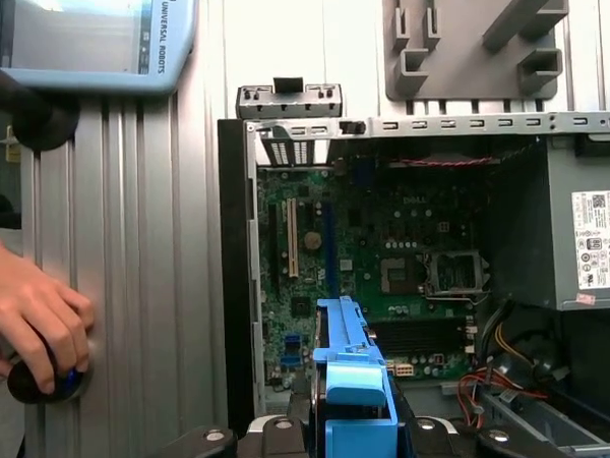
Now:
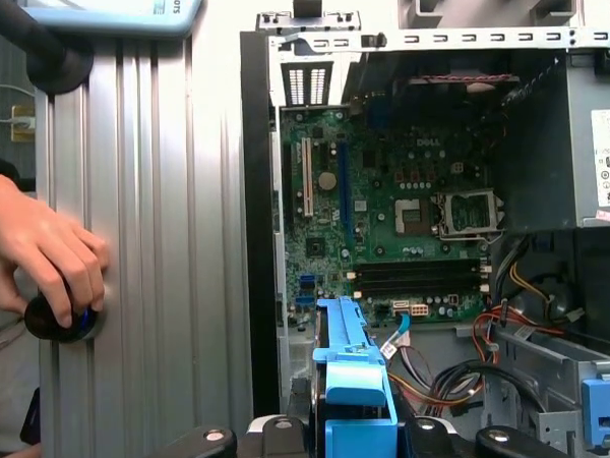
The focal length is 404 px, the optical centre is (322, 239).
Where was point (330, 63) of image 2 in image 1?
[311, 140]
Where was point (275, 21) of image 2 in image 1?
[255, 98]
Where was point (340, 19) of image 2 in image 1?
[320, 95]
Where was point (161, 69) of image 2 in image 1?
[146, 125]
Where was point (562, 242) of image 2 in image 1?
hidden
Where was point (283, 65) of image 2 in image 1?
[263, 140]
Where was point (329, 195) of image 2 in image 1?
[315, 255]
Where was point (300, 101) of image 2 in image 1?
[285, 161]
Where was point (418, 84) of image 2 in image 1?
[398, 167]
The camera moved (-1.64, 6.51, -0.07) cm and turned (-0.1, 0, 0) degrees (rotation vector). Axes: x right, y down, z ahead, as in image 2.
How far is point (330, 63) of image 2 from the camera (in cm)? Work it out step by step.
Match in image 1: (311, 140)
Lens distortion: small
With the camera's turn undone = (311, 140) rotated by (0.1, 0, 0) degrees = (311, 139)
Disparity in y = 139 - 63 = 76 px
Pixels from centre = 139 - 239 = -100 px
Depth = (focal length * move down - pixels from centre * move ahead) / disparity = (404 * 6.51 - (-100) * (-0.07)) / 76 = (2630.04 - 7) / 76 = 2623.04 / 76 = 34.5 cm
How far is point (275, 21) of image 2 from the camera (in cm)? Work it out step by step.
Match in image 1: (255, 98)
Lens distortion: small
With the camera's turn undone = (255, 98) rotated by (0.1, 0, 0) degrees = (255, 97)
Disparity in y = 97 - 21 = 76 px
Pixels from centre = 97 - 239 = -142 px
Depth = (focal length * move down - pixels from centre * move ahead) / disparity = (404 * 6.51 - (-142) * (-0.07)) / 76 = (2630.04 - 9.94) / 76 = 2620.1 / 76 = 34.5 cm
